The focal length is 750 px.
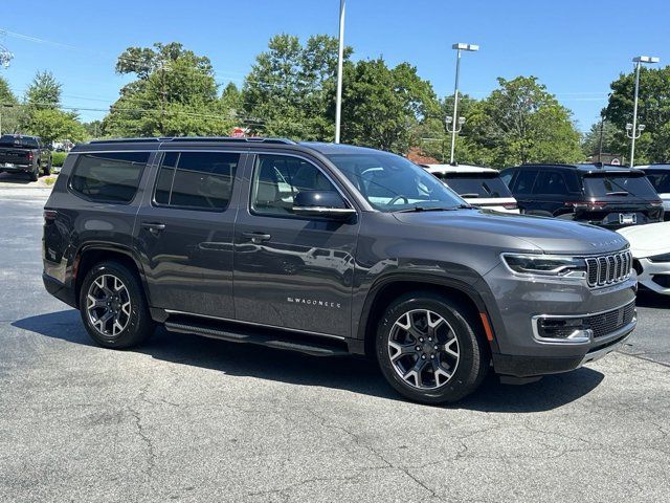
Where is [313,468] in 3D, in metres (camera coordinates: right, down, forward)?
(-0.12, 1.20, 4.11)

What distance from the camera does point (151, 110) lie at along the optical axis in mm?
69250

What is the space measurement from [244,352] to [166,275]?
110 centimetres

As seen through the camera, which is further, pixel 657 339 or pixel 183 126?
pixel 183 126

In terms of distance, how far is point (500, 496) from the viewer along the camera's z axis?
3762mm

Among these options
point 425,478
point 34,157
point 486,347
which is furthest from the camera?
point 34,157

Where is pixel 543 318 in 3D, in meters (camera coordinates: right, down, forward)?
(1.35, 0.43, 4.80)

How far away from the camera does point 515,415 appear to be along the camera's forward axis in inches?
199

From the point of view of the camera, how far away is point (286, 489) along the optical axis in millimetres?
3836

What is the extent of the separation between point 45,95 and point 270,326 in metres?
80.9

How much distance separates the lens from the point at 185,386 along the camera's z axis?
573 cm

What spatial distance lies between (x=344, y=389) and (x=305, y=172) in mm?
1709

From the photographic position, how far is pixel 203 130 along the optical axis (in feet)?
219

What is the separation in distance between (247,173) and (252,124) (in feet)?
213

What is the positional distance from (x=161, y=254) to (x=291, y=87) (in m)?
65.3

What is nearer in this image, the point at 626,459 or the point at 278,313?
the point at 626,459

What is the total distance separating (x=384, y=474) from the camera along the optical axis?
403cm

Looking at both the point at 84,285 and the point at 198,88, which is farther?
the point at 198,88

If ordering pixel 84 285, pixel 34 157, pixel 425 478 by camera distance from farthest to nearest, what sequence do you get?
1. pixel 34 157
2. pixel 84 285
3. pixel 425 478

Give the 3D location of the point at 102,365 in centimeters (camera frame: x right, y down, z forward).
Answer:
(-197, 96, 631)

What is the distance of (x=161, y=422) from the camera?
4.87 meters

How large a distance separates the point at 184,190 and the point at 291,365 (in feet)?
5.77

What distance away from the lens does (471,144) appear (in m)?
64.2
